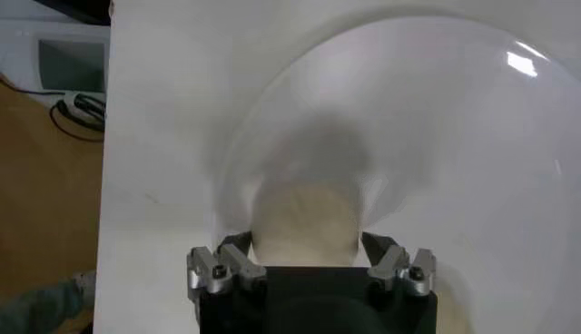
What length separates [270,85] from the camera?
8.81 inches

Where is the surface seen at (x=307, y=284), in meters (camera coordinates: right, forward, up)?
(0.007, 0.150, -0.059)

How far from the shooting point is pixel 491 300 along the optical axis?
24.5cm

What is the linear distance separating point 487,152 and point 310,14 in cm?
18.4

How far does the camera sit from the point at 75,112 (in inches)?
30.70

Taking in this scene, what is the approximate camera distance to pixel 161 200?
0.250 meters

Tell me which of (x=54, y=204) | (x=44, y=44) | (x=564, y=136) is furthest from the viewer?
(x=54, y=204)

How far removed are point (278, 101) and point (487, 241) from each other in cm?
20.7

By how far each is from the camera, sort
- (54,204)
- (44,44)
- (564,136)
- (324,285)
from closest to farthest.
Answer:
(324,285), (564,136), (44,44), (54,204)

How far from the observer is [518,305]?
244 millimetres

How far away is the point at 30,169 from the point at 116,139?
998mm

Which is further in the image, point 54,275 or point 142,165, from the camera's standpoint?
point 54,275

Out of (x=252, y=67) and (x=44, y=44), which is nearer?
(x=252, y=67)

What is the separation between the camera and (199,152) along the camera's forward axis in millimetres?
249

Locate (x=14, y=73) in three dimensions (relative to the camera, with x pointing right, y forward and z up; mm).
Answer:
(-705, 747, 238)

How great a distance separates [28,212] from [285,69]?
114.2 centimetres

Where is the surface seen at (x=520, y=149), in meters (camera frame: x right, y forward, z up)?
(0.184, 0.238, 0.015)

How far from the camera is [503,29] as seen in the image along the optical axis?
24.4cm

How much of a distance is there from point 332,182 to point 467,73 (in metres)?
0.135

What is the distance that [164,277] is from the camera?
0.251 m

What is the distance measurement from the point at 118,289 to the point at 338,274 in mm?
202

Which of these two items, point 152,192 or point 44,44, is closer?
point 152,192

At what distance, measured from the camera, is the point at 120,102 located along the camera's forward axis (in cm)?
25.0
